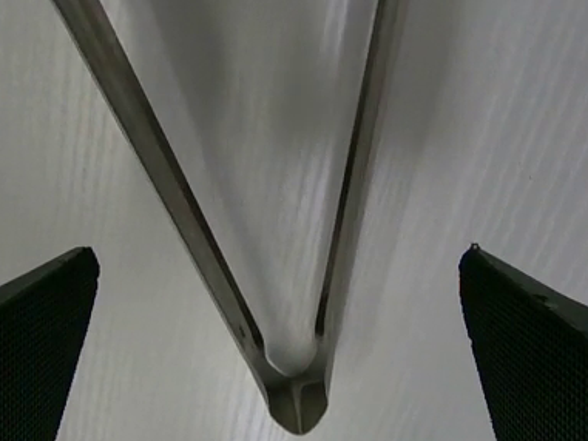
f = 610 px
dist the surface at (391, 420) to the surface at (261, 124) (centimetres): 12.6
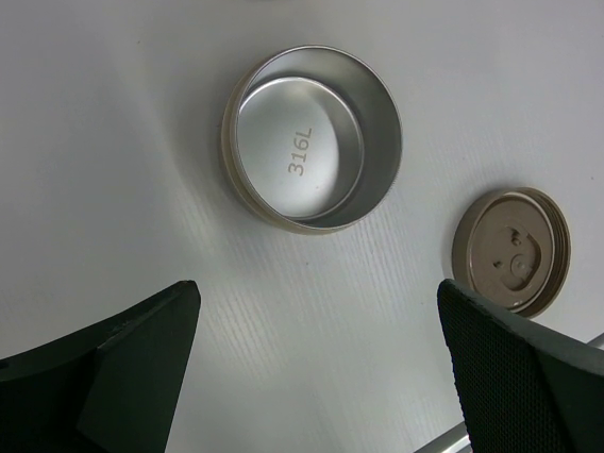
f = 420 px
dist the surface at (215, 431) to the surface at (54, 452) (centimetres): 24.0
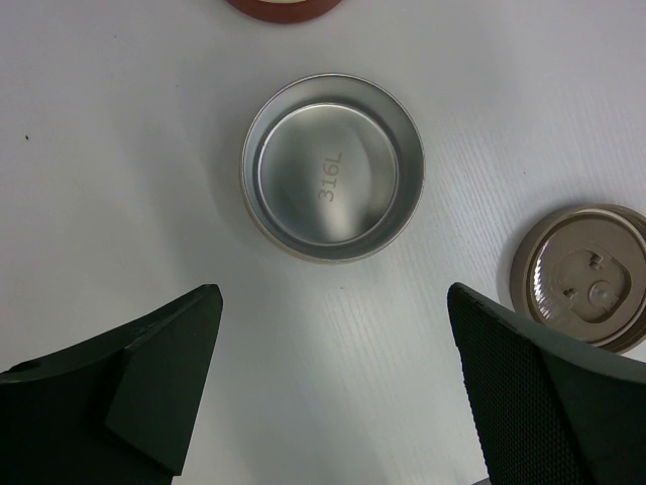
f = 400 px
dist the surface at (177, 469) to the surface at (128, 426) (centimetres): 3.5
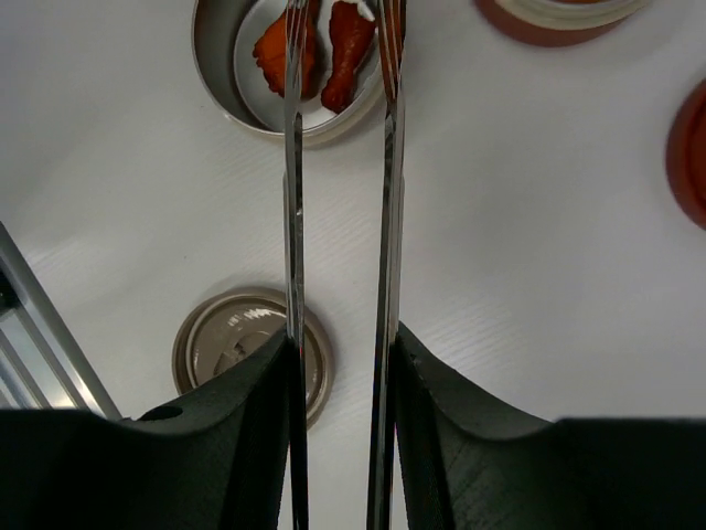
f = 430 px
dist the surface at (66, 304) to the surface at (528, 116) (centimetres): 36.5
